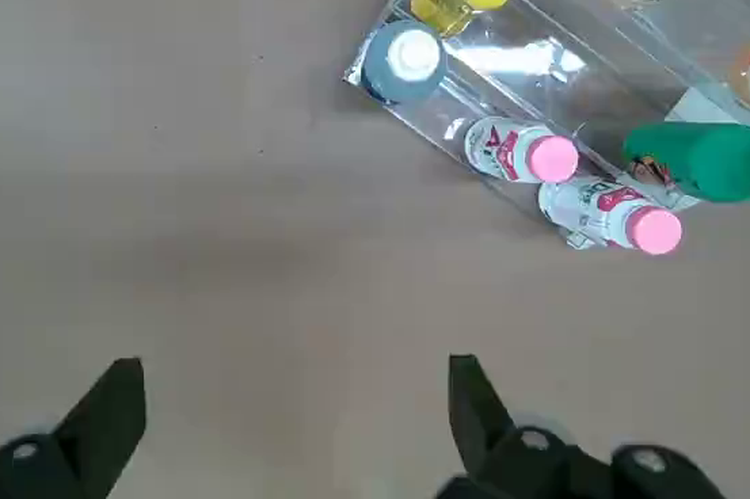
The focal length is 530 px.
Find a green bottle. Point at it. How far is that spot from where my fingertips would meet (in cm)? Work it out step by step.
Where the fingertips would meet: at (301, 359), depth ≈ 15.6 cm
Green bottle: at (712, 160), depth ≈ 40.7 cm
Ahead = object depth - fingertip depth = 40.7 - 15.6 = 25.1 cm
Right of the fingertips ≈ 30.8 cm
Down from the fingertips ≈ -6.6 cm
Distance = √(ahead² + right² + down²) = √(25.1² + 30.8² + (-6.6)²) = 40.3 cm
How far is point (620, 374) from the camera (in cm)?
66.5
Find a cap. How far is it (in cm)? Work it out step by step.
Location: (655, 228)
Opposite edges: (627, 230), (681, 230)
Apparent span = 681 - 627 = 54 px
Real span ≈ 4.3 cm
Depth = focal length · real span / apparent span = 530 · 4.3 / 54 = 42.2 cm
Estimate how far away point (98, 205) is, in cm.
65.5
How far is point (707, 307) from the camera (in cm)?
65.1
